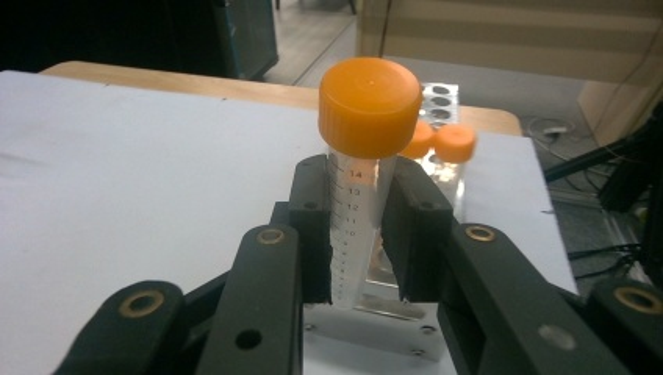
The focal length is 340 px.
Q: Quick sanity check: the orange cap seen at (369, 107) more than 0.09 m out from the camera?
A: nope
Q: Now find how far the orange cap seen at (369, 107) is from the point at (352, 17). Answer in m. A rough figure will do.
A: Estimated: 3.4 m.
Q: If you stretched a string from the point at (582, 60) straight to the point at (50, 325), how long would it be (m)? A rough figure will do.
A: approx 1.6 m
Q: Where along the depth axis is the point at (50, 325), counting from the camera (m)? A rough figure will do.
A: Roughly 0.2 m.
